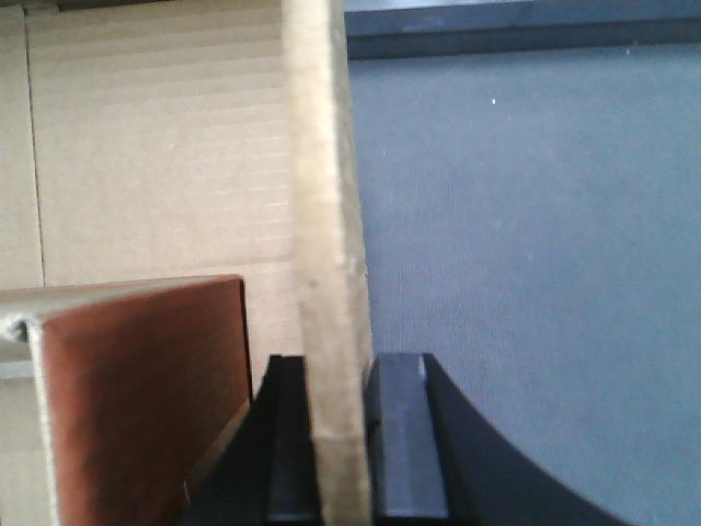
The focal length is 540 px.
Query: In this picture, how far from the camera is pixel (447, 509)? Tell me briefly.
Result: Its depth is about 7.1cm.
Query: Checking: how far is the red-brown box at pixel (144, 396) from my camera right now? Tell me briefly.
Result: Around 12.8cm.
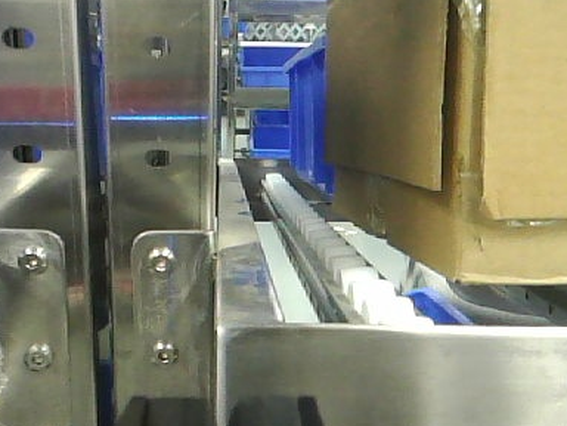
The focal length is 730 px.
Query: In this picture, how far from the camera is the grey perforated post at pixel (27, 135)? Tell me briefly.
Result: Its depth is about 31.0cm.
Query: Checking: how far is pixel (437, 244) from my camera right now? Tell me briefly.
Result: Around 40.7cm.
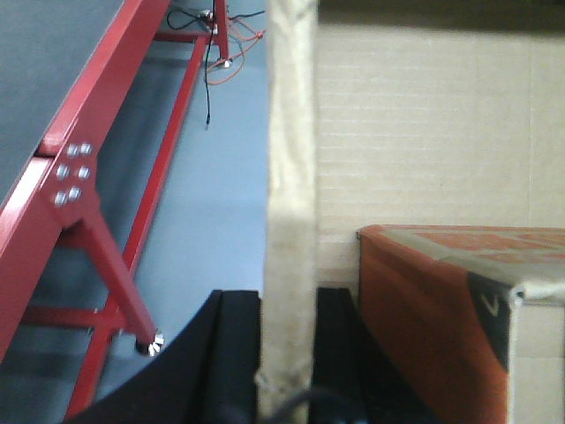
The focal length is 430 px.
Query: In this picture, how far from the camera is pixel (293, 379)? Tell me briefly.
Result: Its depth is about 7.8cm.
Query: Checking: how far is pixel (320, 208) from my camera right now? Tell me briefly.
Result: Around 26.2cm.
